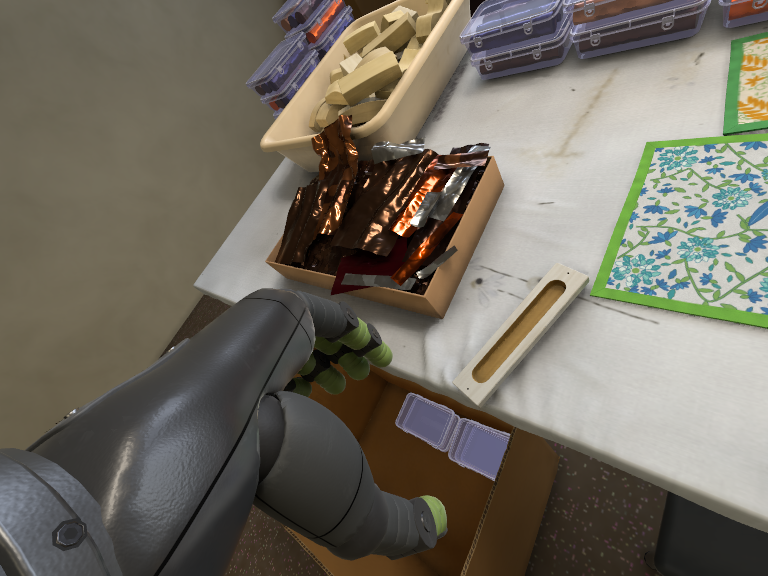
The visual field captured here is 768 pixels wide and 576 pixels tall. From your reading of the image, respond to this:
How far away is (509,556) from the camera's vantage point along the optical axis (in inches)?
29.24

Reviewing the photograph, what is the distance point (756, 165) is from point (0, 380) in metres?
2.808

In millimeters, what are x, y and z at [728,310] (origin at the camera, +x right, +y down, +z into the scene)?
(313, 20, 327)

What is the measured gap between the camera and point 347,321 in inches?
6.98

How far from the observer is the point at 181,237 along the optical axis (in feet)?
7.658

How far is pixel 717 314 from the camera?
0.330 m

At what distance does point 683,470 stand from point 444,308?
0.905ft

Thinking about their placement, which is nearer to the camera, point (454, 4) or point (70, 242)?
point (454, 4)

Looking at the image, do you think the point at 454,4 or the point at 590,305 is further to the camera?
the point at 454,4

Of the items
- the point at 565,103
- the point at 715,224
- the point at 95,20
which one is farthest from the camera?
the point at 95,20

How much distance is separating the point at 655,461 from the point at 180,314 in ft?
8.658

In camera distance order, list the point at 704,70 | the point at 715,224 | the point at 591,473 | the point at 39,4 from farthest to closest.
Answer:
the point at 39,4, the point at 591,473, the point at 704,70, the point at 715,224

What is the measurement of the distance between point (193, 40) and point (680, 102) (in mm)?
2649

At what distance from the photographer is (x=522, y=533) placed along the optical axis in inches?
31.14

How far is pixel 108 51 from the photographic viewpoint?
75.53 inches

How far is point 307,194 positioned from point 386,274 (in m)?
0.288

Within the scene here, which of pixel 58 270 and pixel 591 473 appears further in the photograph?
pixel 58 270

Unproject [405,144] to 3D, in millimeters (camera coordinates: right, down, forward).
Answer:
(36, -241, 603)

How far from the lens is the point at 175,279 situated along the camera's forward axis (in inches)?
92.50

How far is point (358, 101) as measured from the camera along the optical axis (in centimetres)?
66.5

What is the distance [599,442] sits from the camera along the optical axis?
32.7cm

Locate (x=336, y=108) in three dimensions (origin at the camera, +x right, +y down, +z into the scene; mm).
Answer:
(-110, -414, 830)

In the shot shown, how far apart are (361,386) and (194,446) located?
122.4 cm
